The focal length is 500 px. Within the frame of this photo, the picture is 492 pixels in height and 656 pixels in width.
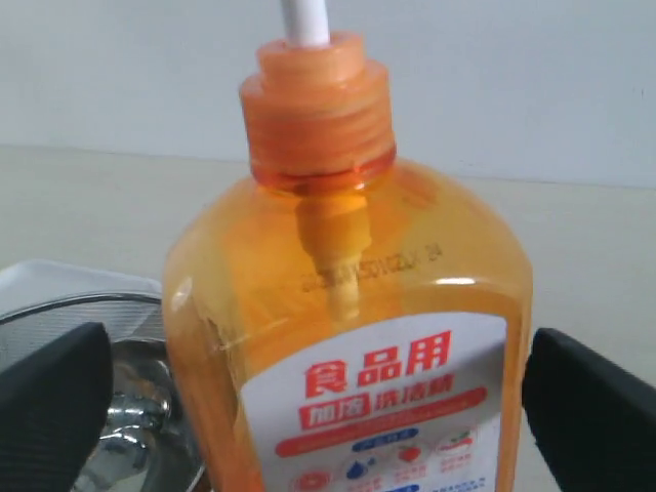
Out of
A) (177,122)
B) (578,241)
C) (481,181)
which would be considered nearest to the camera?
(578,241)

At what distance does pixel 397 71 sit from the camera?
0.55 meters

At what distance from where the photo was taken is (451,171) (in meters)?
0.59

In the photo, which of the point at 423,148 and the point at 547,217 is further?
the point at 423,148

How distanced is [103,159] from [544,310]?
671 millimetres

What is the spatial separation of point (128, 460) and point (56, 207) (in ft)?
1.63

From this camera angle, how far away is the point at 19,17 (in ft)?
2.33

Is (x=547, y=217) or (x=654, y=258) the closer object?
(x=654, y=258)

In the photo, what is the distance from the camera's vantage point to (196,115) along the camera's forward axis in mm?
687

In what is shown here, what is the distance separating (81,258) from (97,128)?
320mm

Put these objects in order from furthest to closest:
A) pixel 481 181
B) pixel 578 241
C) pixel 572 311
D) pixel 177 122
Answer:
pixel 177 122 → pixel 481 181 → pixel 578 241 → pixel 572 311

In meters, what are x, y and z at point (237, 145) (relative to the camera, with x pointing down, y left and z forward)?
(-0.108, 0.122, 0.688)

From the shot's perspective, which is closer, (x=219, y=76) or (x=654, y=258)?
(x=654, y=258)

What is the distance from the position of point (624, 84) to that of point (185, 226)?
464 mm

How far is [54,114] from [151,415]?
0.68 m

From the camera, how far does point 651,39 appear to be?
17.67 inches

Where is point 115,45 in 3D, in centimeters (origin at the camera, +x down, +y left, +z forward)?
(-23.7, 27.9, 67.4)

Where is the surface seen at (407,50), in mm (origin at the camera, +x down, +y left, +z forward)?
(-183, -85, 534)

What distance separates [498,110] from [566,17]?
0.340ft

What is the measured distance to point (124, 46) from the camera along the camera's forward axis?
66.9 centimetres

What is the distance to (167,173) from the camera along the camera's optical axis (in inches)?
27.75

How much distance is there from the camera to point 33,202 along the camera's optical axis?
2.218ft

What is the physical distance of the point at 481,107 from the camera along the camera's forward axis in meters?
0.54
